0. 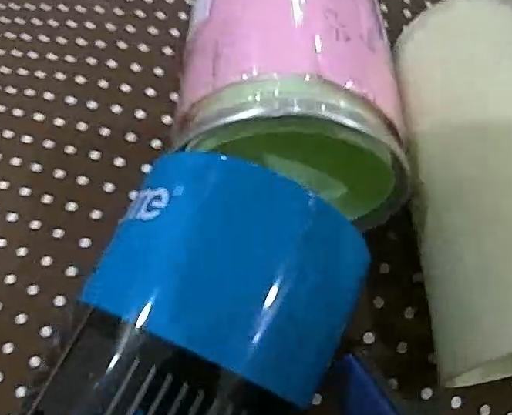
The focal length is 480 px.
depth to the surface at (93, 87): 17.3cm
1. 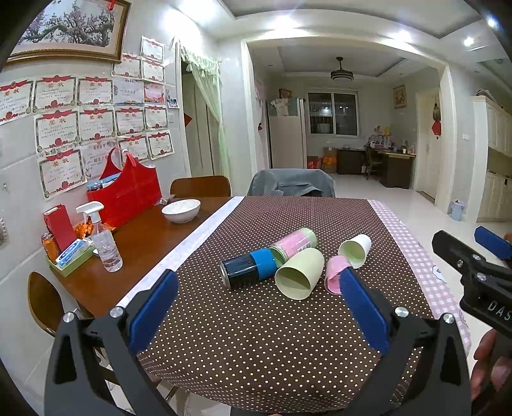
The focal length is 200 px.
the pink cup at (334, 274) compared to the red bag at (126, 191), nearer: The pink cup
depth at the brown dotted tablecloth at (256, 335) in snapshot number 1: 28.4cm
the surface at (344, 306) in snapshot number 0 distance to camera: 9.6cm
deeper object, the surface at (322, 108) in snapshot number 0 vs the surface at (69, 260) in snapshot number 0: The surface at (69, 260) in snapshot number 0
